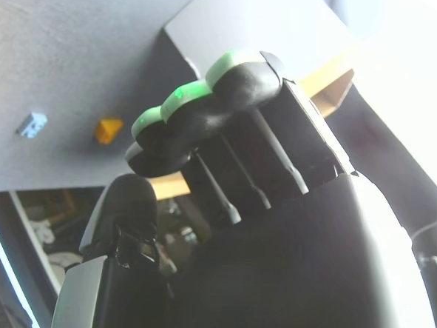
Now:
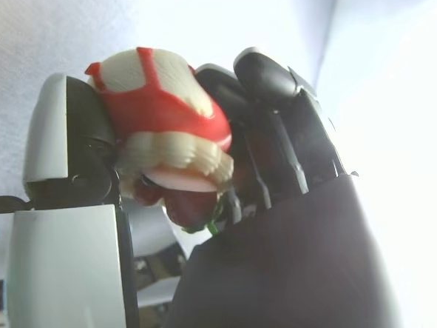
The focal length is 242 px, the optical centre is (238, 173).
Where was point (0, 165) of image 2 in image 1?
[40, 22]
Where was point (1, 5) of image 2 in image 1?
out of view
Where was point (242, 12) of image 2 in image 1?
out of view
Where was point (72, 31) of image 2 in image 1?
out of view
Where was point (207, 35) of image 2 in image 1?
out of view
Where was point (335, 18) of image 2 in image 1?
out of view
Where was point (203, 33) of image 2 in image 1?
out of view
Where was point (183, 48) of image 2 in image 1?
out of view
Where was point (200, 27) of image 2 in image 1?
out of view
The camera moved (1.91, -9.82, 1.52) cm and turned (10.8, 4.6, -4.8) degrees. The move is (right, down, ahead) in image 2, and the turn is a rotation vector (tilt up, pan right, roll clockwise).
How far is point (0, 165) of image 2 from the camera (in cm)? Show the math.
In image 1: (40, 22)
Lens distortion: too large to triangulate
Depth ≈ 19.6 cm
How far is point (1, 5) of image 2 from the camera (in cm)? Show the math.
In image 1: out of view, so can't triangulate
Depth ≈ 11.3 cm
